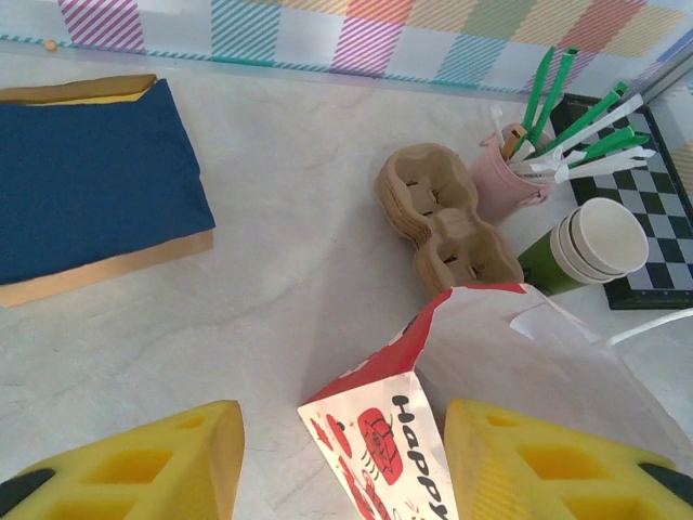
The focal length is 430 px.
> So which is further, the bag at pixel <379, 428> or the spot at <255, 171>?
the spot at <255, 171>
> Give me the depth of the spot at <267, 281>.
48.6 cm
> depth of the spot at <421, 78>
69.7 cm
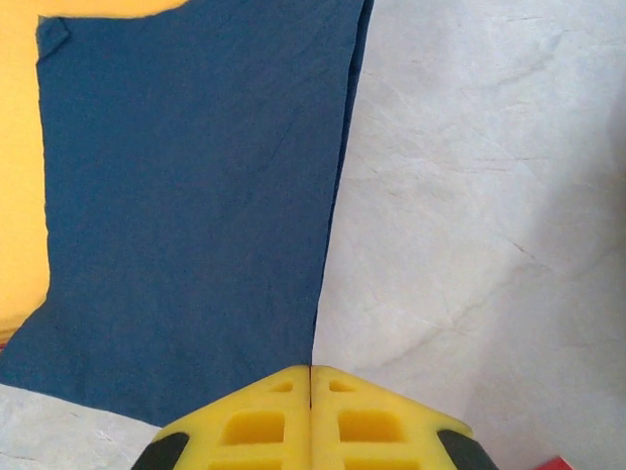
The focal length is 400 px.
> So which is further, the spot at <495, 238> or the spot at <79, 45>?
the spot at <495, 238>
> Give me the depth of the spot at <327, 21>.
24.2 cm
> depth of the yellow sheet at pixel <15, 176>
22.1 cm
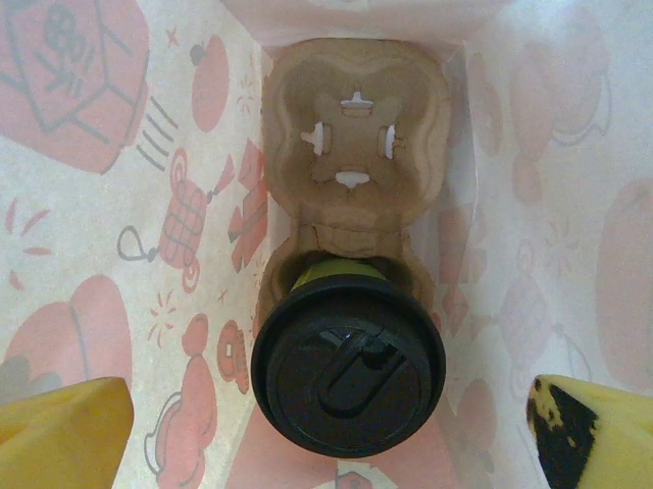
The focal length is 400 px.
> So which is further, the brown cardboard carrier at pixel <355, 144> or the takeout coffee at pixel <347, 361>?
the brown cardboard carrier
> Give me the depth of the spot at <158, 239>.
13.1 cm
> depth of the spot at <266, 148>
23.4 cm
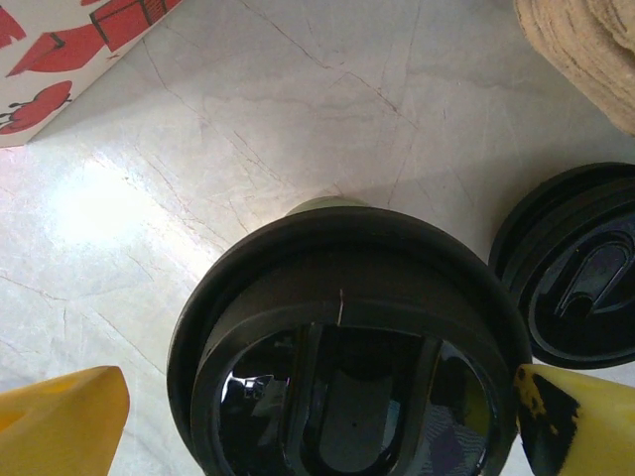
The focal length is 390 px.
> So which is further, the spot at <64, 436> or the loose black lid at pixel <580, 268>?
the loose black lid at pixel <580, 268>
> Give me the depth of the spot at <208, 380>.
8.2 cm
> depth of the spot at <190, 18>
17.0 cm
